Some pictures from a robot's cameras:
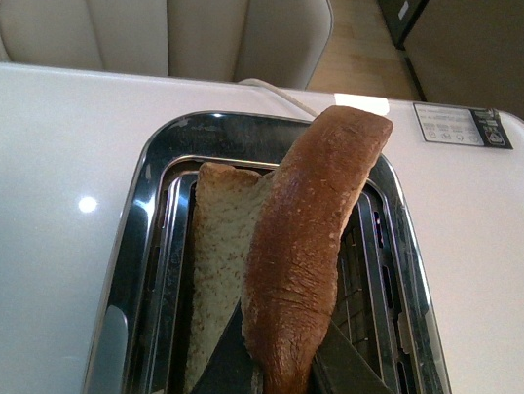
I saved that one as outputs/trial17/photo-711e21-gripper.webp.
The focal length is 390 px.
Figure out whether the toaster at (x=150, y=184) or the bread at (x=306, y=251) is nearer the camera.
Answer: The bread.
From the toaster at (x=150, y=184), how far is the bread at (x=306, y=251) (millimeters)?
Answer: 139 millimeters.
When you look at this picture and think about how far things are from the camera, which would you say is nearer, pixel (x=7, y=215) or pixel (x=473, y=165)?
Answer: Pixel (x=7, y=215).
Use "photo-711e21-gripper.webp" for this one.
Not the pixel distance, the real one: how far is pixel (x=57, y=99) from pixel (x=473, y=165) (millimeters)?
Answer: 549 millimeters.
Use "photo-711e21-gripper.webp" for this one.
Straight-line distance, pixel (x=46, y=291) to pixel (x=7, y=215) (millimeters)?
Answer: 96 millimeters.
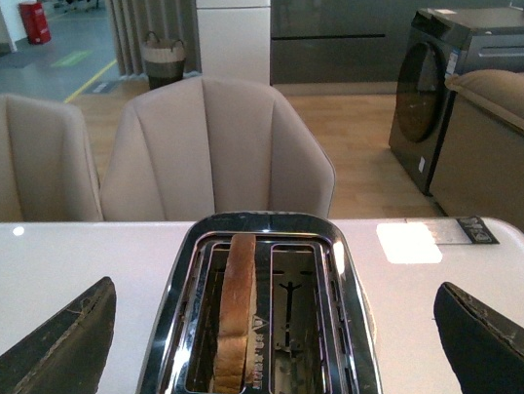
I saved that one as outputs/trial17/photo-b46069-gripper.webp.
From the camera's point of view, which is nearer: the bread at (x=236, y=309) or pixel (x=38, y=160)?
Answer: The bread at (x=236, y=309).
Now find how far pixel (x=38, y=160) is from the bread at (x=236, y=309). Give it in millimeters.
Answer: 726 millimeters.
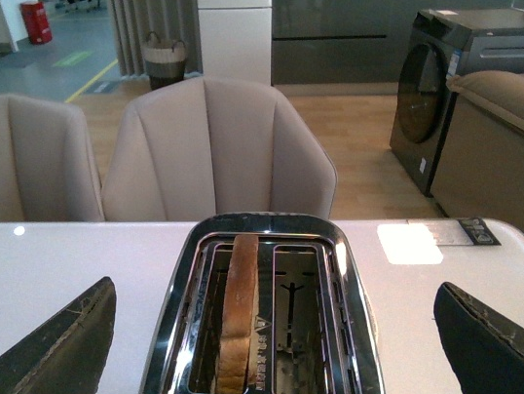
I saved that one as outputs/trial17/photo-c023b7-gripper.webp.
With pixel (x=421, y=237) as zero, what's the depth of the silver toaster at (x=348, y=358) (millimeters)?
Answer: -419 millimeters.
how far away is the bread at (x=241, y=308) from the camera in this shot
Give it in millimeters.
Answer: 239 millimeters.
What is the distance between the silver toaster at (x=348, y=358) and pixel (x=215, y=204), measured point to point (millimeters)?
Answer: 689 millimeters.
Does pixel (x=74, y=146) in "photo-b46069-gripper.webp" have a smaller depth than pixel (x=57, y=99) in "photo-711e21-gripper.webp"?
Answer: No.
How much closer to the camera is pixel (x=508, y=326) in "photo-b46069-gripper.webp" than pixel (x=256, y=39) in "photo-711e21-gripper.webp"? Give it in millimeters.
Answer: 608 millimeters.
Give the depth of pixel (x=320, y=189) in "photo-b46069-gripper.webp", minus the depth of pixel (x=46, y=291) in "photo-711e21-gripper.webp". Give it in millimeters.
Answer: 512 millimeters.
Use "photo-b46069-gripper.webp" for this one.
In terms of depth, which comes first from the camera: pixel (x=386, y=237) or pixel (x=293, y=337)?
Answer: Pixel (x=293, y=337).
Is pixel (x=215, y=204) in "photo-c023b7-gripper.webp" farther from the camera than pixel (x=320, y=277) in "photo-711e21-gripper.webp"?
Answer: Yes.
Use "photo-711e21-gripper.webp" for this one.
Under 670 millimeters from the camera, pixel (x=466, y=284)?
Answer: Yes.
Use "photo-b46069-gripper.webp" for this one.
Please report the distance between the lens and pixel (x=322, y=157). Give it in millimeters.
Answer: 852 millimeters.
